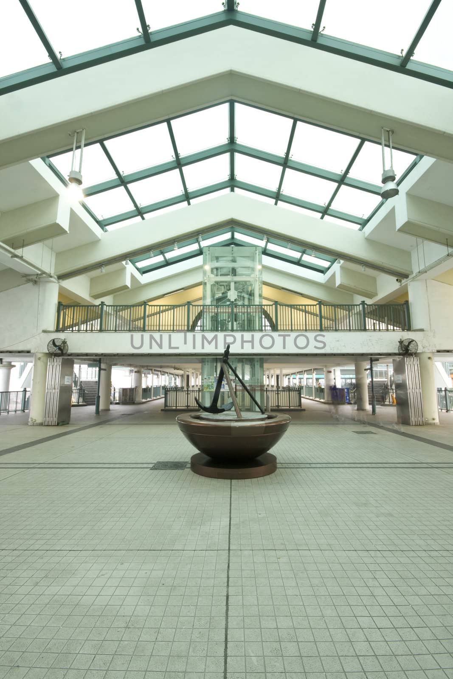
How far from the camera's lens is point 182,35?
7.92 meters

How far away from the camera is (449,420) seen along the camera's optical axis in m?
14.8

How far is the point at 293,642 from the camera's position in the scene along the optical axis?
87.3 inches

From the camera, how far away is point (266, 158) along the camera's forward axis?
12914 mm

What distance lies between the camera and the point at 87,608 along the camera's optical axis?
101 inches

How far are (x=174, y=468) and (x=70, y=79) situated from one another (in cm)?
904

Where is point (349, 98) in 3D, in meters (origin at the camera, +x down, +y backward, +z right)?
(-5.54, -8.01, 2.82)

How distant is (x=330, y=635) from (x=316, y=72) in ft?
33.3

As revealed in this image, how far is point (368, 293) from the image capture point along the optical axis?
17.7 meters

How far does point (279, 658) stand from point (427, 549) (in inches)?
85.9

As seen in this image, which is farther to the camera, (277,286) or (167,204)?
(277,286)

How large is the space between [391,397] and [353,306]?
15037 millimetres

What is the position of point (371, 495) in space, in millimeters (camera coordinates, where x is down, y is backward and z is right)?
(2300, -5121, 2129)

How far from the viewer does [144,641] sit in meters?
2.22

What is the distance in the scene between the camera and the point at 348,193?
526 inches

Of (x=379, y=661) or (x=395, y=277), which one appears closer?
(x=379, y=661)

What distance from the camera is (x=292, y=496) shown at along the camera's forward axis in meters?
5.07

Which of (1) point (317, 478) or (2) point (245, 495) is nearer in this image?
(2) point (245, 495)

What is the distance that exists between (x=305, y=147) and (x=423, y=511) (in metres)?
11.3

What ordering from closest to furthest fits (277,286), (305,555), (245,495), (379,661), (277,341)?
(379,661) → (305,555) → (245,495) → (277,341) → (277,286)

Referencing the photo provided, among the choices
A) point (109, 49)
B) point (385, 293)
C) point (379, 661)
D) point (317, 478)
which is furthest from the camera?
point (385, 293)

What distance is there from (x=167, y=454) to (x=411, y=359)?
10.3 m

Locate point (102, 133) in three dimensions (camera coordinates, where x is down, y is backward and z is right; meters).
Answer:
(-5.23, -8.84, -3.14)
